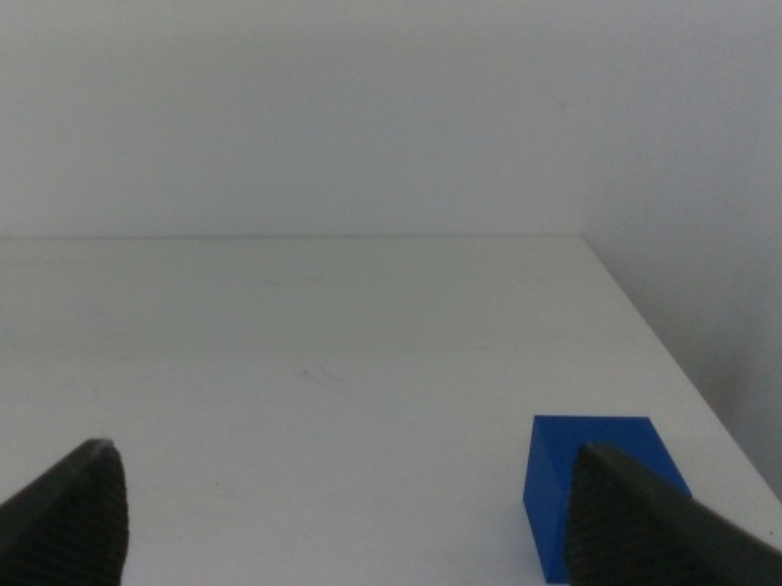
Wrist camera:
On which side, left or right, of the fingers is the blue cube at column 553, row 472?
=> Right.
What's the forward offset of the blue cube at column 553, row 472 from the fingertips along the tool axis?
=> 158 millimetres.
